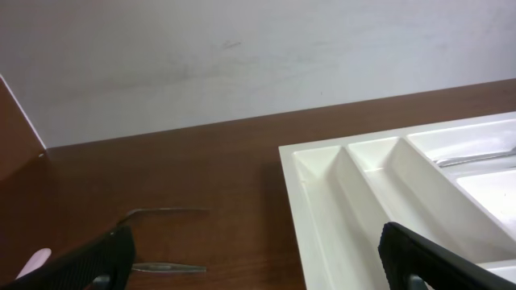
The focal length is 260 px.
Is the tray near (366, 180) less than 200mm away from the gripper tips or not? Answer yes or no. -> no
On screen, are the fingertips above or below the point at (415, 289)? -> above
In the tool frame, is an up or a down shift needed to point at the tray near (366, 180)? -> down
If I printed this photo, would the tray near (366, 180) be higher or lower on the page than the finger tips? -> higher
